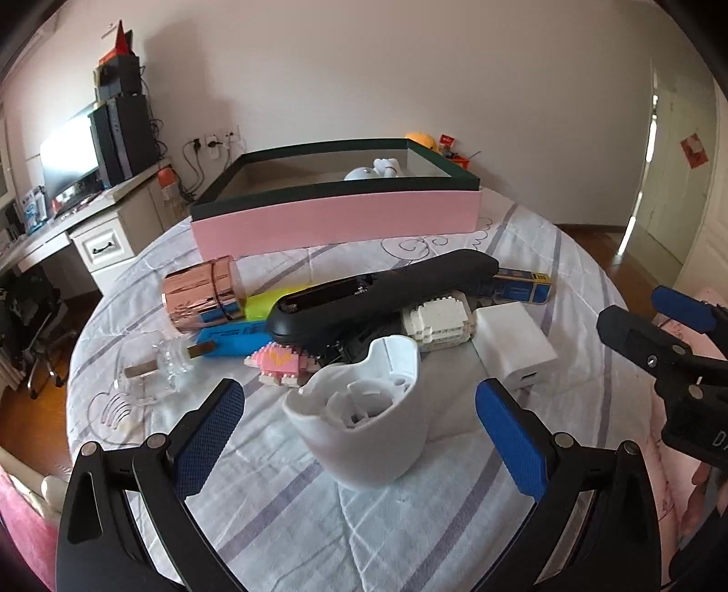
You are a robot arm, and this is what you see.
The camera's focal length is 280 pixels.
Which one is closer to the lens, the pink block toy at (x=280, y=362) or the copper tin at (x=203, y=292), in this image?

pink block toy

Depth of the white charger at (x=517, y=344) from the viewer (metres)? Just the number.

0.136

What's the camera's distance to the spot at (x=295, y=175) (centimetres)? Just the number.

41.8

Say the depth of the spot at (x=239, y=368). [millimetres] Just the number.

151

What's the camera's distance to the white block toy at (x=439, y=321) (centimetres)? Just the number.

15.0

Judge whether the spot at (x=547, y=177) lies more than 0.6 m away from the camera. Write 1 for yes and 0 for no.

1

